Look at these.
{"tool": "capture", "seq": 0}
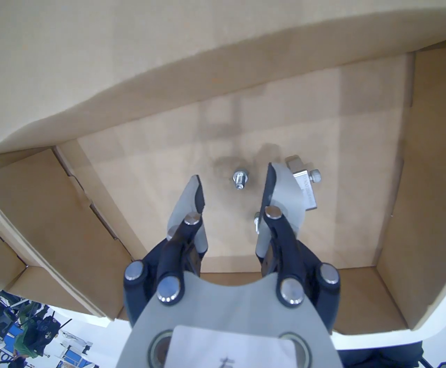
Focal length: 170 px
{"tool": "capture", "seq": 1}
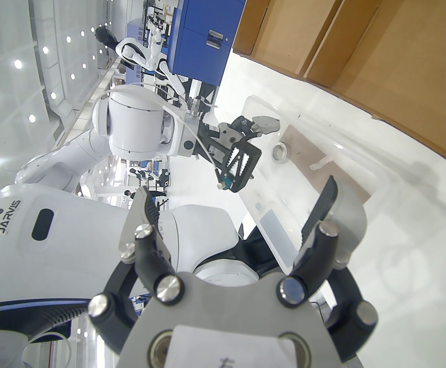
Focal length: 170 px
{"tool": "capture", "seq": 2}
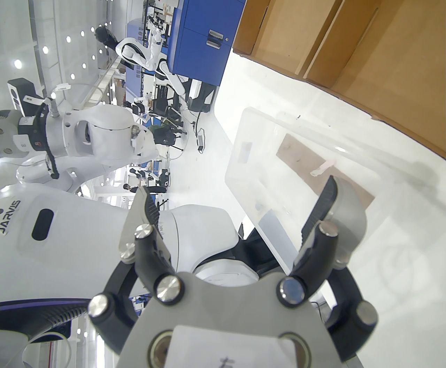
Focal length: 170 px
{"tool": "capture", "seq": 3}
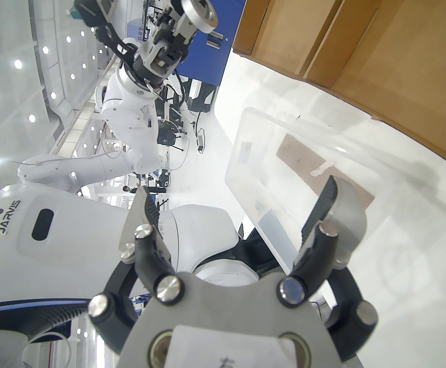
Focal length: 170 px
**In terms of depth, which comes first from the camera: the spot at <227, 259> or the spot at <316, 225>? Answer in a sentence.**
From the camera's viewpoint, the closer of the spot at <227, 259> and the spot at <316, 225> is the spot at <316, 225>.

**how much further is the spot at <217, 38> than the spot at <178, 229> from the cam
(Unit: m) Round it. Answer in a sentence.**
The spot at <217, 38> sits deeper in the scene than the spot at <178, 229>, by 0.71 m.

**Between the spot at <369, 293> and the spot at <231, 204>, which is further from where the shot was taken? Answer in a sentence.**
Given the spot at <231, 204> and the spot at <369, 293>, the farther one from the lens is the spot at <231, 204>.

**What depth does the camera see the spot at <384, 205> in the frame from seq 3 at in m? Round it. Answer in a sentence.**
Looking through the camera, the spot at <384, 205> in the frame from seq 3 is about 0.23 m away.

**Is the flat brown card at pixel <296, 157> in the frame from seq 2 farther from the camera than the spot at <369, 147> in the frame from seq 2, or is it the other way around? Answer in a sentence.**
Between the flat brown card at pixel <296, 157> in the frame from seq 2 and the spot at <369, 147> in the frame from seq 2, the object deeper in the scene is the flat brown card at pixel <296, 157> in the frame from seq 2.

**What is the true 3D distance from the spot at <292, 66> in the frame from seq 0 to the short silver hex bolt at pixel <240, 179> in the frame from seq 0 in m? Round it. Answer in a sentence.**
From the spot at <292, 66> in the frame from seq 0 to the short silver hex bolt at pixel <240, 179> in the frame from seq 0 it is 0.08 m.

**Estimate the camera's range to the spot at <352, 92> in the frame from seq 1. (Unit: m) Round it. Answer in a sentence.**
In camera coordinates, the spot at <352, 92> in the frame from seq 1 has a depth of 0.26 m.

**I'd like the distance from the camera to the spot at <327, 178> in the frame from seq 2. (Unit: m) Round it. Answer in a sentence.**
From where the picture was taken, the spot at <327, 178> in the frame from seq 2 is about 0.30 m away.

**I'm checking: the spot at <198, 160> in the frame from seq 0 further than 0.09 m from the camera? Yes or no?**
Yes.

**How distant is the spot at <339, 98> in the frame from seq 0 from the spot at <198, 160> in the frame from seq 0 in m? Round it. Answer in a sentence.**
From the spot at <198, 160> in the frame from seq 0 to the spot at <339, 98> in the frame from seq 0 it is 0.11 m.

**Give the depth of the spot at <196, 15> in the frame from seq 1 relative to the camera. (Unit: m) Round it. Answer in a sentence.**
The spot at <196, 15> in the frame from seq 1 appears at a camera distance of 1.02 m.

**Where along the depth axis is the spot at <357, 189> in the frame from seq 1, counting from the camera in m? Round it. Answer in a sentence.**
By my estimate, the spot at <357, 189> in the frame from seq 1 is 0.26 m from the camera.

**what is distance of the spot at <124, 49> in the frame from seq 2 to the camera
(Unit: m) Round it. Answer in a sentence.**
The spot at <124, 49> in the frame from seq 2 appears at a camera distance of 1.60 m.

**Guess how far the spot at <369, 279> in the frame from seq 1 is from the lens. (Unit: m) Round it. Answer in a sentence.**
Along the camera's viewing axis, the spot at <369, 279> in the frame from seq 1 is 0.24 m out.

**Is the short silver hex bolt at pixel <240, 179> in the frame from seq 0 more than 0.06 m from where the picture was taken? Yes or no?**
Yes.

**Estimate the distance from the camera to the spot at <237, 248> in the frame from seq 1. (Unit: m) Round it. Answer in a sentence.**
The depth of the spot at <237, 248> in the frame from seq 1 is 0.54 m.

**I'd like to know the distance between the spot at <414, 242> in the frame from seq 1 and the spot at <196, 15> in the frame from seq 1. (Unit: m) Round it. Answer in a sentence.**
Measured point to point, the spot at <414, 242> in the frame from seq 1 and the spot at <196, 15> in the frame from seq 1 are 1.45 m apart.

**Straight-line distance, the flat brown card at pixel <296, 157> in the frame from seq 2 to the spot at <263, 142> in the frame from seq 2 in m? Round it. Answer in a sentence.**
The Euclidean distance from the flat brown card at pixel <296, 157> in the frame from seq 2 to the spot at <263, 142> in the frame from seq 2 measures 0.12 m.

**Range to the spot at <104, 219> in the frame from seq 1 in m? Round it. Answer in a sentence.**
The distance between the lens and the spot at <104, 219> in the frame from seq 1 is 0.37 m.

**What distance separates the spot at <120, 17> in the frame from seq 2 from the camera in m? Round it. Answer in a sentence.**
The z-distance from the camera to the spot at <120, 17> in the frame from seq 2 is 4.46 m.

